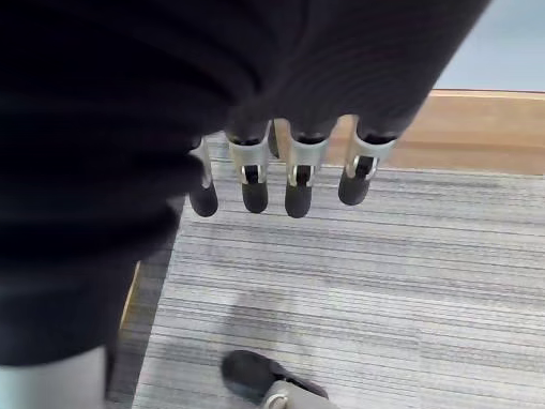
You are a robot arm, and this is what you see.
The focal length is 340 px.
Guess how far the point at x=240, y=89 is from the lens. Write numbers in words.
Answer: six centimetres
Where along the depth axis is the point at x=410, y=15, counting from the camera? Write numbers in words.
Answer: six centimetres
Is the point at x=414, y=223 more than 120 centimetres from where the picture was taken? Reply YES or NO.
Answer: NO
